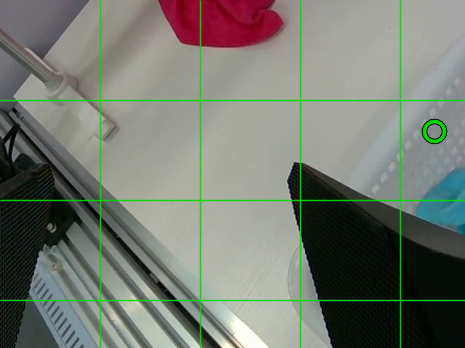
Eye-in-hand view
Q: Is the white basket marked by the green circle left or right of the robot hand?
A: Right
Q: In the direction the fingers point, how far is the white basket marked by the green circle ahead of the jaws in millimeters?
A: 112 mm
